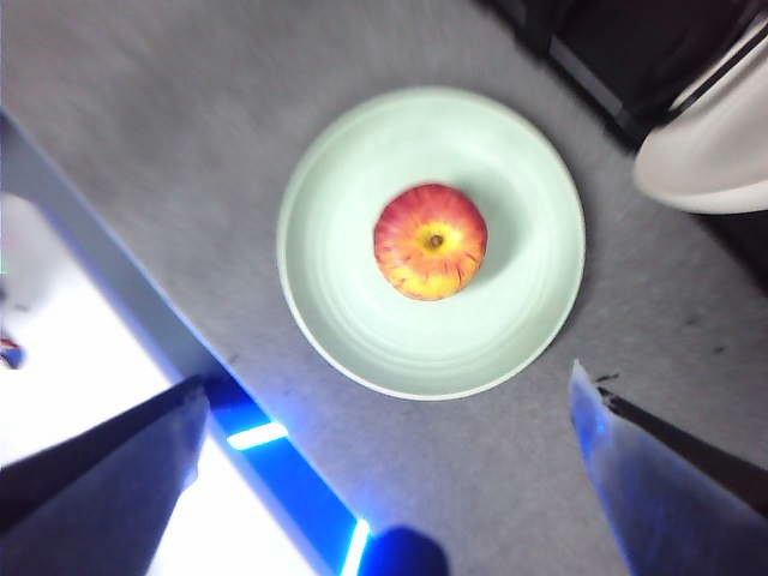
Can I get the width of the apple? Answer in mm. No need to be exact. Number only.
66

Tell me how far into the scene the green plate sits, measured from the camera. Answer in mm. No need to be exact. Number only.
365

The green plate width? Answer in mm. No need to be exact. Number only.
199

